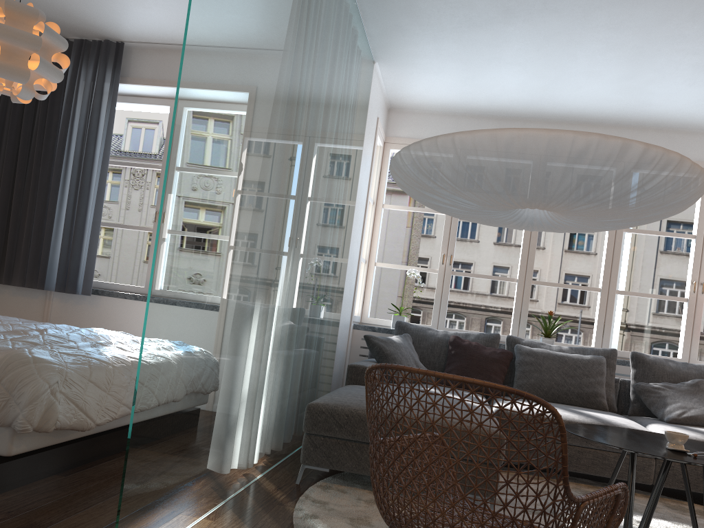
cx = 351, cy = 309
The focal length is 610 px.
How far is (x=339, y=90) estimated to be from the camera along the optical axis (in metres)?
3.63

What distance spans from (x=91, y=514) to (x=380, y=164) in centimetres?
401

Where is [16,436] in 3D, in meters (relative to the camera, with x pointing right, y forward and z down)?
(-1.26, 2.29, 0.48)

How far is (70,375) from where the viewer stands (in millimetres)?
2429

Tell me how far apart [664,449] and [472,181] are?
4.47 feet

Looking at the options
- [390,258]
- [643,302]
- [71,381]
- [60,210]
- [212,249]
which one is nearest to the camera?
[212,249]

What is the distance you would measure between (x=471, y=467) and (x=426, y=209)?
10.1ft

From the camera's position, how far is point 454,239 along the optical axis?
17.6 feet

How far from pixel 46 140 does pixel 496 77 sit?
3.56 m

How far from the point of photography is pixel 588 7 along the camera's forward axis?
137 inches

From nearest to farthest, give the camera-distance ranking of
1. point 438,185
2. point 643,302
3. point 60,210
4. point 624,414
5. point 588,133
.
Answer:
point 588,133 → point 438,185 → point 624,414 → point 60,210 → point 643,302

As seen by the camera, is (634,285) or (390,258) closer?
(634,285)

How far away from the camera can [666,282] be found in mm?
49892

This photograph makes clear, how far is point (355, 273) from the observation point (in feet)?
16.2

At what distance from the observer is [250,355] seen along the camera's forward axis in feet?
8.68

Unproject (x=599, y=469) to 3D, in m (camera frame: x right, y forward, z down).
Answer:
(1.48, 3.65, 0.96)

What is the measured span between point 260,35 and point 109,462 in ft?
6.72

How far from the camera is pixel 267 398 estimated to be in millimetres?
2977

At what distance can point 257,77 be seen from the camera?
231 cm

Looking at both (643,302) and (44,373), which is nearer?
(44,373)

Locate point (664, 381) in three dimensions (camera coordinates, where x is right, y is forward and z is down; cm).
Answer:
(225, 438, 52)

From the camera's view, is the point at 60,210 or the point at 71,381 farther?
the point at 60,210

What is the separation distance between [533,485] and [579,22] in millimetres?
2777
